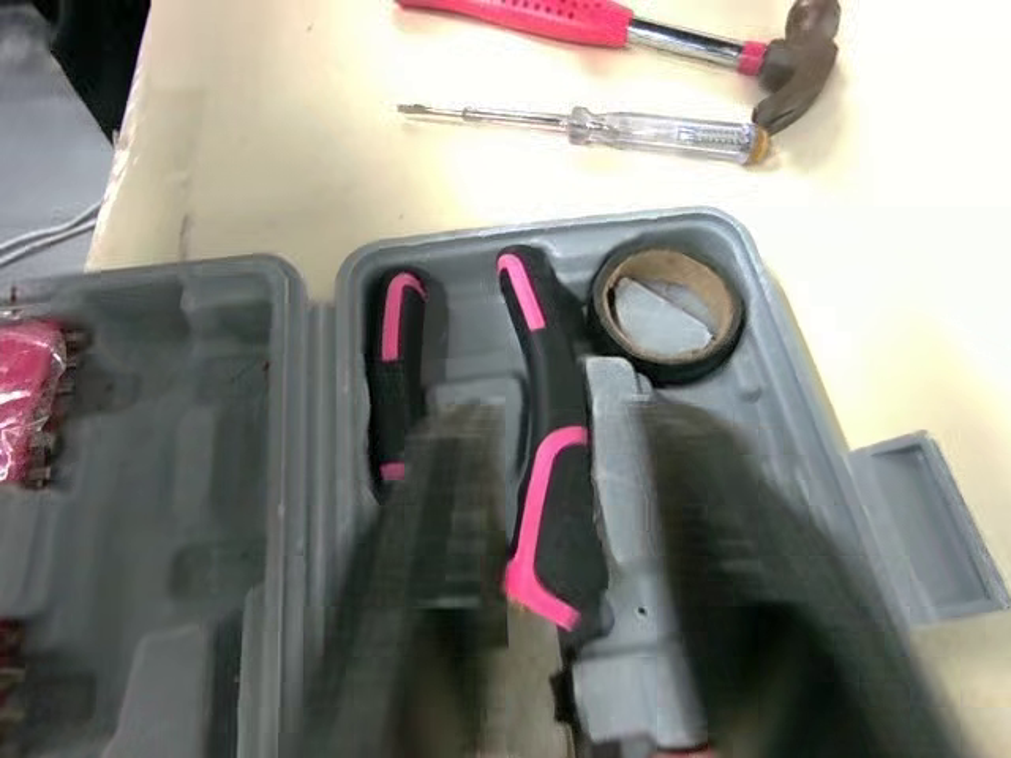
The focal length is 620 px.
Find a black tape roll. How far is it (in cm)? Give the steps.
Pixel: (643, 264)
Opposite edges: (598, 275), (732, 351)
Size in the image = √((732 - 598)² + (351 - 275)²) = 154 px
Actual size ≈ 4.2 cm
Distance from the camera = focal length · actual size / size in the image = 620 · 4.2 / 154 = 16.9 cm
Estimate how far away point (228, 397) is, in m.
0.162
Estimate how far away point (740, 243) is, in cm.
17.8
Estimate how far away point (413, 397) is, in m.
0.159
